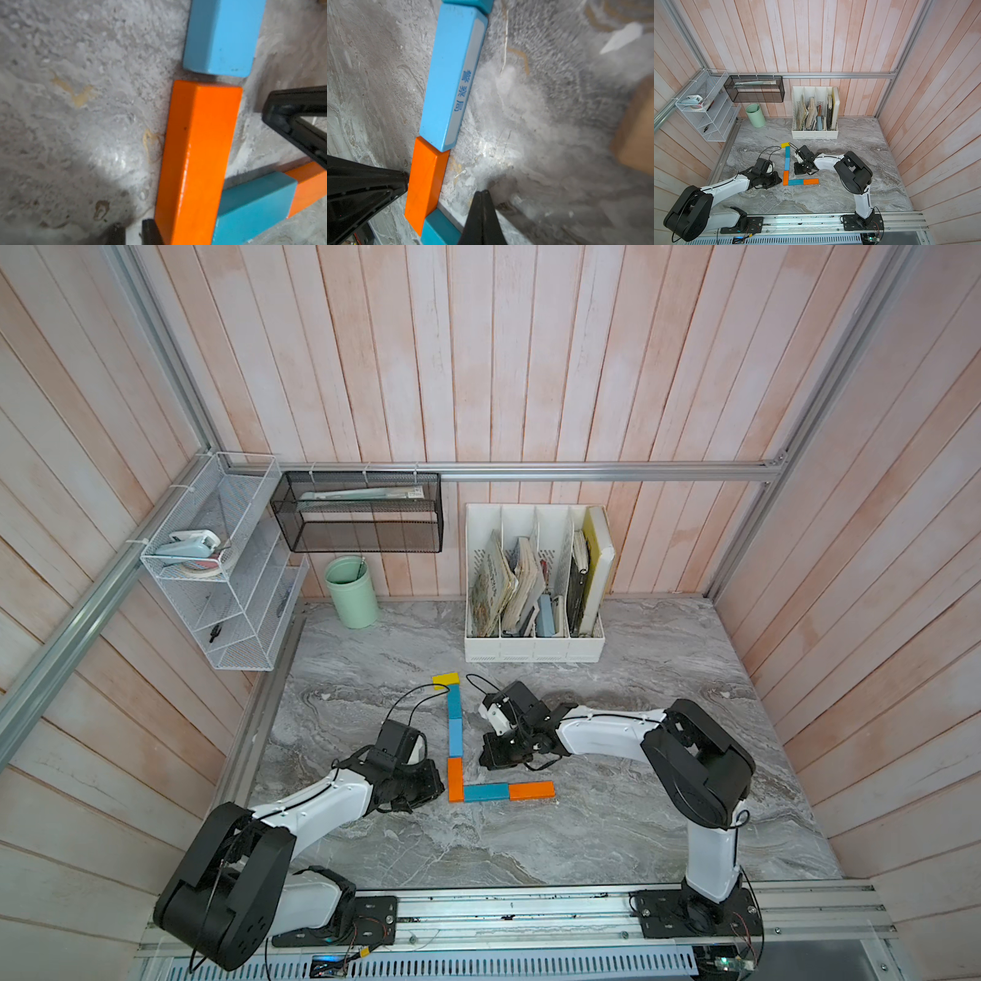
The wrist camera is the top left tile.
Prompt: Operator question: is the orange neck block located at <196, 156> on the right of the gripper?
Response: yes

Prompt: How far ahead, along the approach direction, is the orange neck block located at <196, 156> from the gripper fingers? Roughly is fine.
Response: 1 cm

